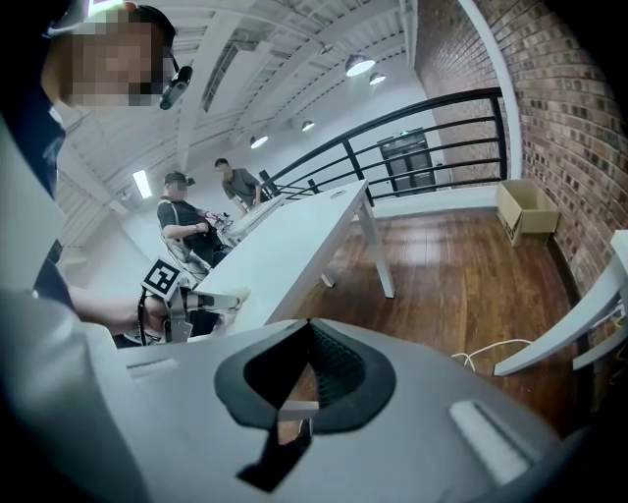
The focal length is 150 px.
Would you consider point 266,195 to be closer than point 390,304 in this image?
No

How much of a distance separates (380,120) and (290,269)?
1301 millimetres

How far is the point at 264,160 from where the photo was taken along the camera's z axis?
406.6cm

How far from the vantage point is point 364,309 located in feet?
2.98

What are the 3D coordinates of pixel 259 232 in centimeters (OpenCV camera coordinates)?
(-25.8, -7.4, 67.0)

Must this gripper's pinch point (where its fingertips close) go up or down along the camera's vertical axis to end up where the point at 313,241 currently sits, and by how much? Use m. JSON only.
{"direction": "up", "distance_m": 0.069}

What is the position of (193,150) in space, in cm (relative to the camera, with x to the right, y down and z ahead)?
(-289.4, -233.3, 259.2)

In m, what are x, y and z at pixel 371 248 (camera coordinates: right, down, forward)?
(0.260, -0.001, 0.657)

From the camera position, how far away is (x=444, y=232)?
99.4 cm

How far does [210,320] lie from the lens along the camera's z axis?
0.26 m

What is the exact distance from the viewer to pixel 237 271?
0.45m

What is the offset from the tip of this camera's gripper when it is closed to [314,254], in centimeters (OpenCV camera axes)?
(0.6, -4.0, 19.1)

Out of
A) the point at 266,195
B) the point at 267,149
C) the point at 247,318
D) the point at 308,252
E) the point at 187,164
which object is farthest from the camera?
the point at 267,149

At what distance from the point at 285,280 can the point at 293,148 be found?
19.168ft

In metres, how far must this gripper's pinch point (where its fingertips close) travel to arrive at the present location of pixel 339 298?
1.05

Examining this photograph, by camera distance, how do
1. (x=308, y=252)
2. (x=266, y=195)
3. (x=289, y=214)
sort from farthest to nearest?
1. (x=266, y=195)
2. (x=289, y=214)
3. (x=308, y=252)

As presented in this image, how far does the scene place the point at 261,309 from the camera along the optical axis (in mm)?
248

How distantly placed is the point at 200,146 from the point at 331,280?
13.934 ft

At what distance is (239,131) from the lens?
2.93 meters

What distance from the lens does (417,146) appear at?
3286mm

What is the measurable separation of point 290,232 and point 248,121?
3.91 m

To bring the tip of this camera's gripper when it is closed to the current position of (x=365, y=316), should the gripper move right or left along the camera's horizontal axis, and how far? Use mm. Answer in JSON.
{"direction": "right", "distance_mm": 328}

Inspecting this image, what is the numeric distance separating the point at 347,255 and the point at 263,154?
438.7 cm

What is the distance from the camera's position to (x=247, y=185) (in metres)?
1.60

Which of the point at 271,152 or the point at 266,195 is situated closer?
the point at 266,195

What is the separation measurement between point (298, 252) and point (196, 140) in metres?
4.07
